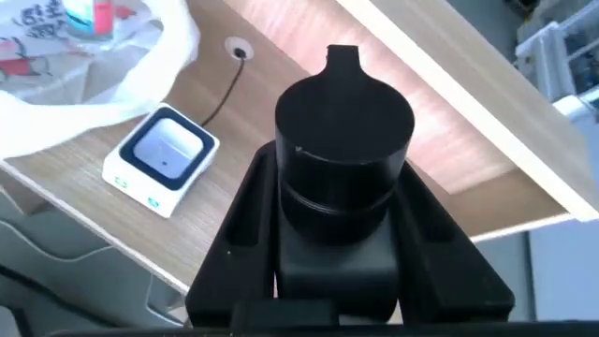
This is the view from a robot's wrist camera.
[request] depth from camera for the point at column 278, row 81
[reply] 58.2 centimeters.
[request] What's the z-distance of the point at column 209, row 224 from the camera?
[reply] 41.6 centimeters.
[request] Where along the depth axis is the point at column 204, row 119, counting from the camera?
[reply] 47.8 centimeters.
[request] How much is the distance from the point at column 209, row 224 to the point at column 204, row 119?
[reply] 16.7 centimeters.
